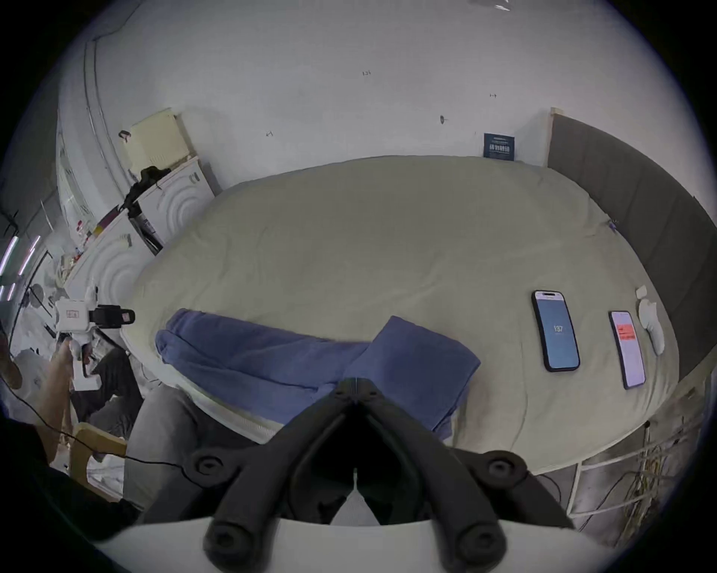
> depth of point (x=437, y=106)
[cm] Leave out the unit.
74.1
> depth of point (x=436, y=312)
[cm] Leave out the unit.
32.0
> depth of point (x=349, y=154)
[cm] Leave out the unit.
103.8
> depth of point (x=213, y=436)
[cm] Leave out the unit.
29.7
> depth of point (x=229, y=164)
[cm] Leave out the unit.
118.5
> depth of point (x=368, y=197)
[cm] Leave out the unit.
61.8
